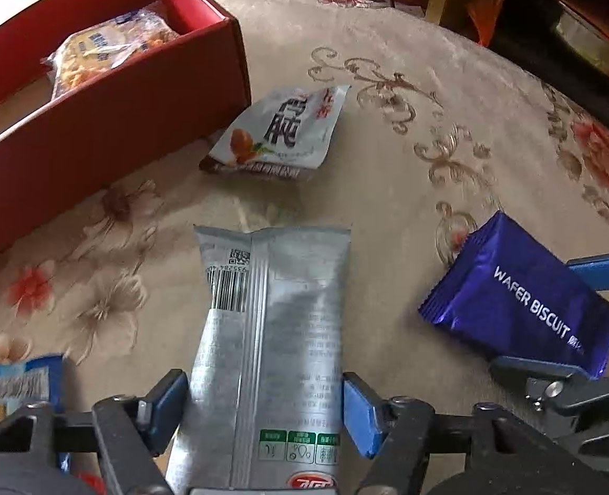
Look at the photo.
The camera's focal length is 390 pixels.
Q: Distance, the red box located at column 49, row 144 to the point at column 467, row 59? Reply in plain English. It may not be in the frame, in which case answer 'skip'.
A: Close to 277mm.
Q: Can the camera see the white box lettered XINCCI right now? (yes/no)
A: No.
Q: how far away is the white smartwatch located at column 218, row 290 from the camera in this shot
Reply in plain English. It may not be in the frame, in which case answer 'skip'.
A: skip
Q: Find a long silver snack packet and give the pixel. It may not be in the frame, in which case answer 'skip'.
A: column 275, row 302
Q: Find a small blue packet. Give the pixel, then the depth in mm. It may not be in the frame, in which case answer 'skip'.
A: column 17, row 391, 137mm
